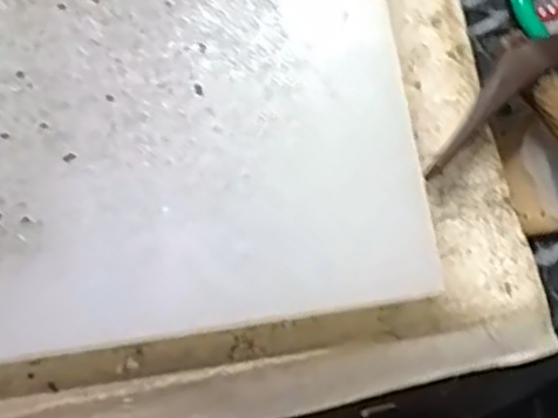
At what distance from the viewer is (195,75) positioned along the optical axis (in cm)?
36.2

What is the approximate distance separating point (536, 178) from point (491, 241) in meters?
0.047

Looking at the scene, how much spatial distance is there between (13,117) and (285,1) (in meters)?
0.135

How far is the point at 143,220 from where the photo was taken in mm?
343

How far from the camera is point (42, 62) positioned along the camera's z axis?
36.7 centimetres

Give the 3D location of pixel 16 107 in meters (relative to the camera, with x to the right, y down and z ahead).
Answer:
(-0.118, -0.047, 0.362)

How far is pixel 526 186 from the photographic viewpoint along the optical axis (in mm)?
379

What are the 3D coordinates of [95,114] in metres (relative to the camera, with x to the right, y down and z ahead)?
(-0.082, -0.043, 0.359)

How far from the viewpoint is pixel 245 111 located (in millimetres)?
355

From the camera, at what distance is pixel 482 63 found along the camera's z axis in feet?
1.254

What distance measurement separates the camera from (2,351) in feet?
1.128

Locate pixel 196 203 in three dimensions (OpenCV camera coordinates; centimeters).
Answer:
(-3.5, -0.3, 34.4)

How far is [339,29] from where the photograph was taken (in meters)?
0.362

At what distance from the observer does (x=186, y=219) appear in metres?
0.342
